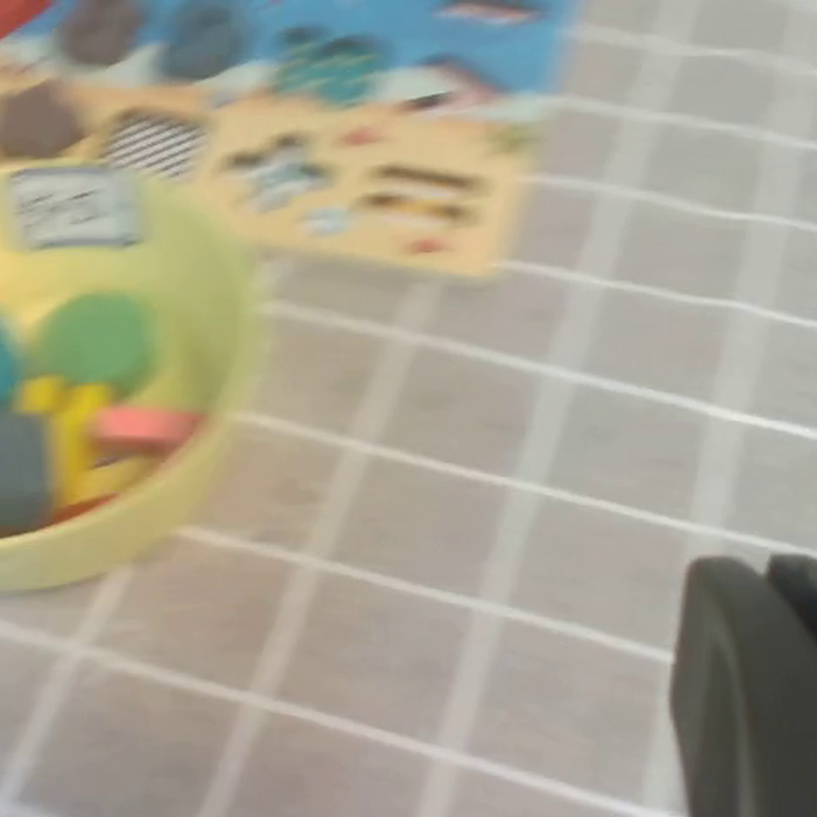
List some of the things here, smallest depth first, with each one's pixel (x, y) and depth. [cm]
1. pink block: [120, 428], 27.6 cm
2. yellow block: [71, 426], 28.6 cm
3. yellow block: [109, 479], 28.9 cm
4. yellow block: [42, 395], 29.2 cm
5. green round block: [106, 337], 30.2 cm

